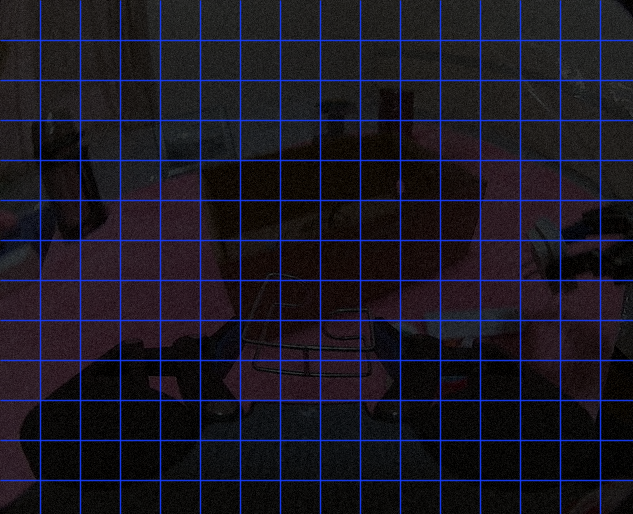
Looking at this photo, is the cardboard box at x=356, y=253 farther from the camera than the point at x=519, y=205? No
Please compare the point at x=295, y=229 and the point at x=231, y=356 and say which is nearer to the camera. point at x=231, y=356
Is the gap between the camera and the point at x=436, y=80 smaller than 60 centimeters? No
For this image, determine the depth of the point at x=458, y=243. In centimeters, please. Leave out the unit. 36.7
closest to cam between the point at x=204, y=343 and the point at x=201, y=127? point at x=204, y=343
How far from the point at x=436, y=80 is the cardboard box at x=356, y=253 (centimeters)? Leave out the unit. 140.0
